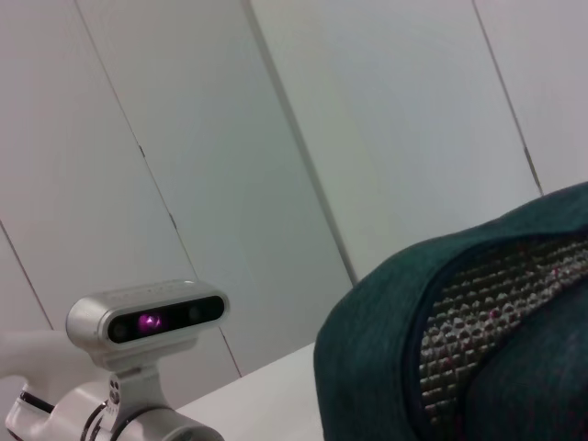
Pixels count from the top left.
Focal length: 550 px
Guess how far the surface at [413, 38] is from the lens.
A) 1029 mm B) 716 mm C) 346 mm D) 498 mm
B
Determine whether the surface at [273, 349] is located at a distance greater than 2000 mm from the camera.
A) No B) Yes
A
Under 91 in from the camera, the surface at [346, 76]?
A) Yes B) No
A
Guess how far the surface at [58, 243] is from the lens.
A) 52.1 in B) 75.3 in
A
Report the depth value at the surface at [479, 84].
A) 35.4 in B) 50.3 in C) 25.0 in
C
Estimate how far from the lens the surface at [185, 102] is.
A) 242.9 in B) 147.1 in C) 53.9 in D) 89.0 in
C
